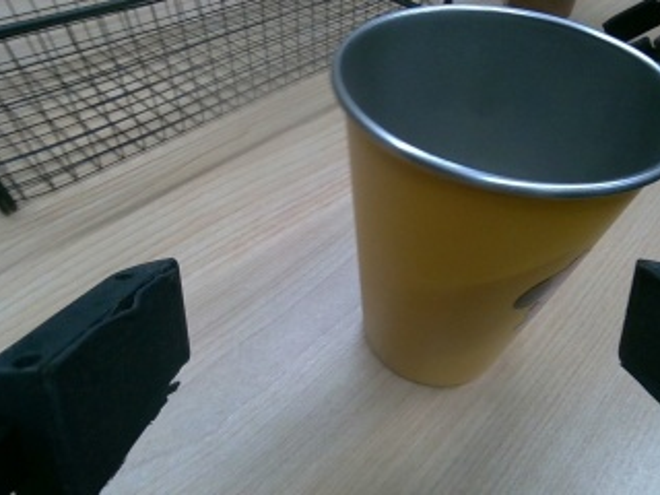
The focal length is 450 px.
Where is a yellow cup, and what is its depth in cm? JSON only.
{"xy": [458, 258], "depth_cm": 10.6}
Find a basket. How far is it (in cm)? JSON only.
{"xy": [77, 93], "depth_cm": 29.3}
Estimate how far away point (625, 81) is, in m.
0.121
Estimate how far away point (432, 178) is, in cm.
8.9
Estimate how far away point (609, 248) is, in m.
0.229
